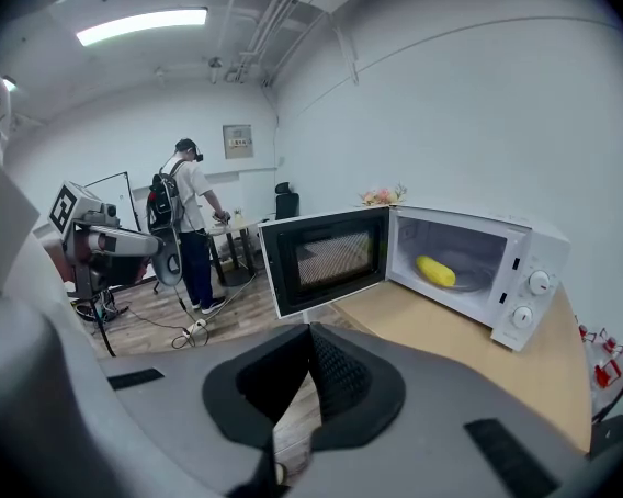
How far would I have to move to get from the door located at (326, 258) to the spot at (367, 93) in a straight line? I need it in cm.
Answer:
155.7 cm
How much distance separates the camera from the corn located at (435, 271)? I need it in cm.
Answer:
37.3 cm
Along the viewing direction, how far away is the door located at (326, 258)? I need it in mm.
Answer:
416 mm
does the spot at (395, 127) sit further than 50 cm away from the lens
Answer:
yes
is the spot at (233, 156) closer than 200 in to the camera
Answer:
yes
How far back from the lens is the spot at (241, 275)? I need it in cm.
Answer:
213.1 cm
